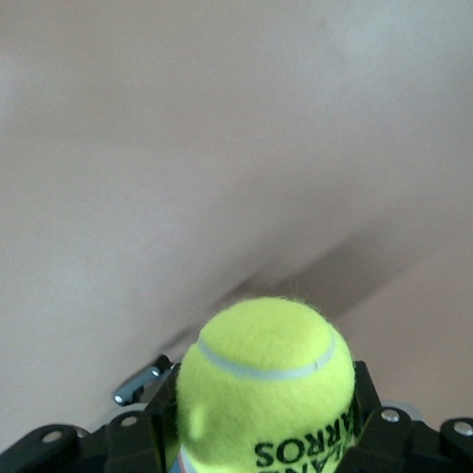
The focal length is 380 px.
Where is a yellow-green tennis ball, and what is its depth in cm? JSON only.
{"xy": [265, 381], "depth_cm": 11.5}
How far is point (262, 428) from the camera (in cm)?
11.0
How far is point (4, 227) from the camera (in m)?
0.484
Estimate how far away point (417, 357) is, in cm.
50.6
